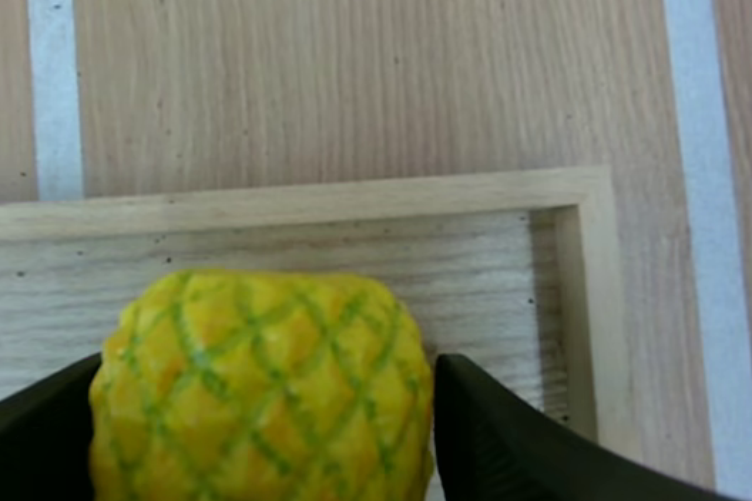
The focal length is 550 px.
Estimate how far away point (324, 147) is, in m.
0.14
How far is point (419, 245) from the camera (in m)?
0.13
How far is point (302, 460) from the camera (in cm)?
7.3
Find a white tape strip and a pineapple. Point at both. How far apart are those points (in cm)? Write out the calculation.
White tape strip: pixel (698, 96), depth ≈ 13.7 cm
Pineapple: pixel (261, 400), depth ≈ 7.4 cm
Difference in the image plane ≈ 11.5 cm
Depth difference = 13.7 − 7.4 = 6.3 cm
Distance = √(difference in the image plane² + depth difference²) = √(11.5² + 6.3²) = 13.1 cm
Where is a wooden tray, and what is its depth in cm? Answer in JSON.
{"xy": [502, 262], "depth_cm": 13.0}
